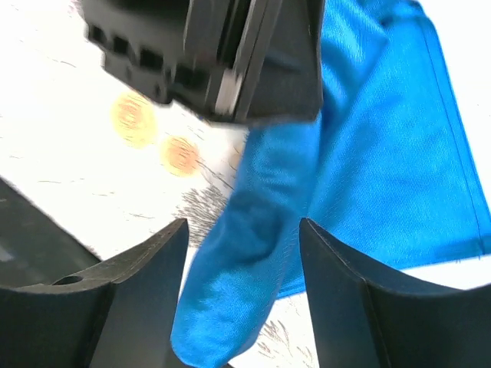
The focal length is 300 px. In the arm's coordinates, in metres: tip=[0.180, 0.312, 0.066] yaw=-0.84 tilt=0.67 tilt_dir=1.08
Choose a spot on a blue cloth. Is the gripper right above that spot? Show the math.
Blue cloth: at (380, 172)
Going straight down, the gripper lands at: (256, 208)
Gap right in the image ≈ 0.069 m
Gap up in the image ≈ 0.020 m
Image right, in the arm's axes = (cos(yaw), sin(yaw)) = (cos(-0.84), sin(-0.84)) = (0.667, -0.745)
Image up, in the arm's axes = (-sin(yaw), cos(yaw)) = (0.745, 0.667)
Move = gap right × image right + gap up × image up = 0.069 × (0.667, -0.745) + 0.020 × (0.745, 0.667) = (0.061, -0.038) m
Goal = tip + move = (0.180, 0.312) + (0.061, -0.038) = (0.241, 0.274) m
Distance to move = √(0.061² + (-0.038)²) = 0.072 m
Lined up (within 0.02 m)? 0.072 ≥ 0.02, so no
